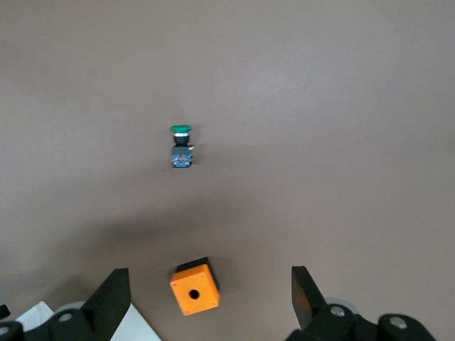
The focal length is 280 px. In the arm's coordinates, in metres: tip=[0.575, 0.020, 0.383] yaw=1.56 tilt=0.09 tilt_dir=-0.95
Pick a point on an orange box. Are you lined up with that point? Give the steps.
Orange box: at (193, 282)
Spot straight below the gripper: (235, 168)
Offset right in the picture ≈ -0.081 m
Offset up in the picture ≈ -0.212 m
Picture right, in the arm's axes = (cos(yaw), sin(yaw)) = (cos(1.56), sin(1.56)) = (0.011, 1.000)
Picture up, in the arm's axes = (-sin(yaw), cos(yaw)) = (-1.000, 0.011)
Move = offset right * picture right + offset up * picture up = -0.081 * (0.011, 1.000) + (-0.212) * (-1.000, 0.011) = (0.211, -0.083) m
New position = tip + move = (0.575, 0.020) + (0.211, -0.083) = (0.786, -0.063) m
Length of the move = sqrt(0.211^2 + (-0.083)^2) = 0.227 m
Lined up (within 0.02 m)? 0.227 >= 0.02, so no
